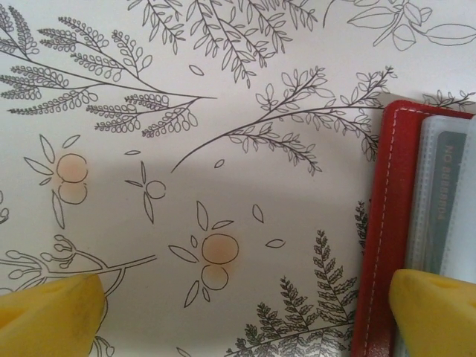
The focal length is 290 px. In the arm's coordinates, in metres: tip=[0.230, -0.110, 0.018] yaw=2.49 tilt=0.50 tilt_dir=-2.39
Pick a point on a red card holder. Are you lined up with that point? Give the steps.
Red card holder: pixel (376, 223)
Going straight down, the gripper lands at: (243, 277)
Gap right in the picture ~ 0.046 m
Gap up in the picture ~ 0.019 m
Picture right, in the arm's axes = (cos(yaw), sin(yaw)) = (cos(2.49), sin(2.49)) = (-0.795, 0.606)
Picture up, in the arm's axes = (-sin(yaw), cos(yaw)) = (-0.606, -0.795)
Move = gap right * picture right + gap up * picture up = 0.046 * (-0.795, 0.606) + 0.019 * (-0.606, -0.795) = (-0.048, 0.013) m
New position = tip + move = (0.230, -0.110) + (-0.048, 0.013) = (0.182, -0.097) m
Distance to move = sqrt((-0.048)**2 + 0.013**2) = 0.050 m
Lined up (within 0.02 m)? 0.050 >= 0.02, so no
